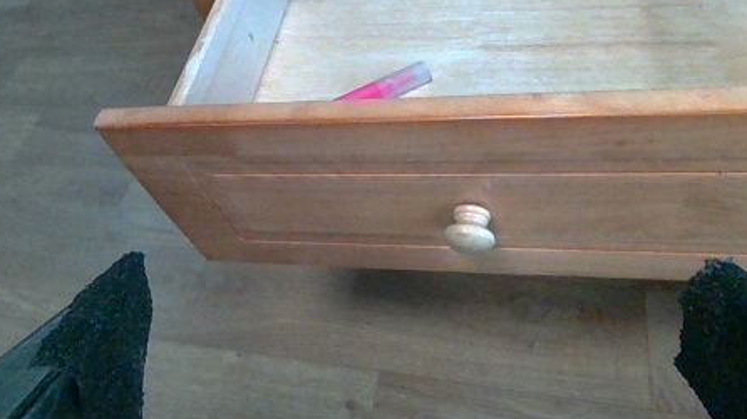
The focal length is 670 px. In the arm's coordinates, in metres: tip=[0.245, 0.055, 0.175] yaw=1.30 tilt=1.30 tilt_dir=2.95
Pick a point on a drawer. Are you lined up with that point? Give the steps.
Drawer: pixel (488, 111)
Spot straight below the gripper: below the image
Gap right in the image ≈ 0.016 m
Gap up in the image ≈ 0.138 m
Image right, in the arm's axes = (cos(yaw), sin(yaw)) = (cos(1.30), sin(1.30)) = (0.267, 0.964)
Image up, in the arm's axes = (-sin(yaw), cos(yaw)) = (-0.964, 0.267)
Move = gap right · image right + gap up · image up = 0.016 · (0.267, 0.964) + 0.138 · (-0.964, 0.267) = (-0.129, 0.052) m
New position = tip + move = (0.245, 0.055) + (-0.129, 0.052) = (0.116, 0.107) m
Distance to move = √((-0.129)² + 0.052²) = 0.139 m
Lined up (within 0.02 m)? 0.139 ≥ 0.02, so no
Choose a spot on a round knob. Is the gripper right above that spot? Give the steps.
Round knob: pixel (471, 228)
Spot straight below the gripper: below the image
Gap right in the image ≈ -0.003 m
Gap up in the image ≈ 0.129 m
Image right, in the arm's axes = (cos(yaw), sin(yaw)) = (cos(1.30), sin(1.30)) = (0.267, 0.964)
Image up, in the arm's axes = (-sin(yaw), cos(yaw)) = (-0.964, 0.267)
Move = gap right · image right + gap up · image up = -0.003 · (0.267, 0.964) + 0.129 · (-0.964, 0.267) = (-0.125, 0.032) m
New position = tip + move = (0.245, 0.055) + (-0.125, 0.032) = (0.120, 0.087) m
Distance to move = √((-0.125)² + 0.032²) = 0.129 m
Lined up (within 0.02 m)? 0.129 ≥ 0.02, so no
